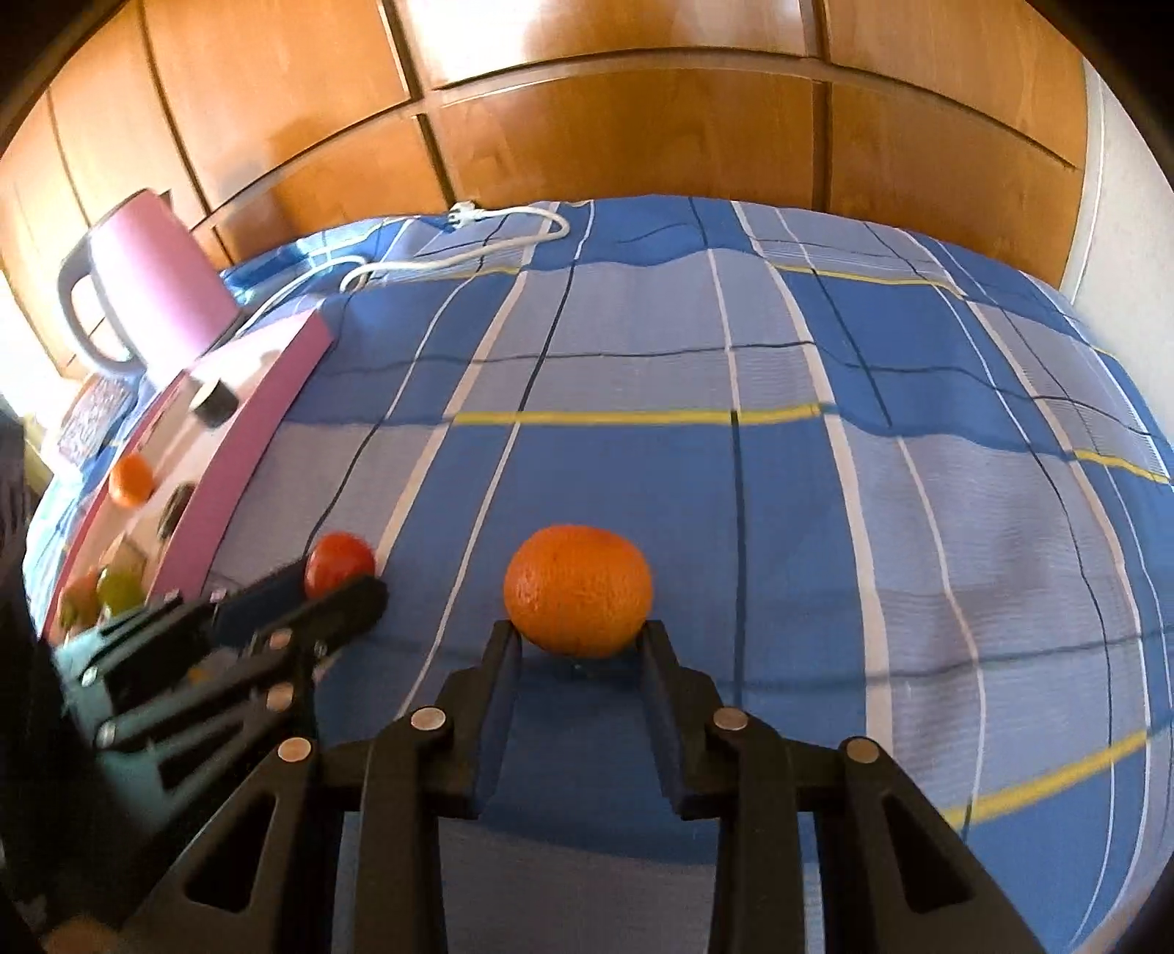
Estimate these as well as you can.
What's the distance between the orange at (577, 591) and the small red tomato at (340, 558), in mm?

roughly 89 millimetres

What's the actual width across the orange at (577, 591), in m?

roughly 0.036 metres

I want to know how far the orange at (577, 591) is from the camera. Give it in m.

roughly 0.100 metres

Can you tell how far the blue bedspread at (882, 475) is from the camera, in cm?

roughly 14.1 centimetres

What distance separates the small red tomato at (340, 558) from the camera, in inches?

roughly 5.4 inches

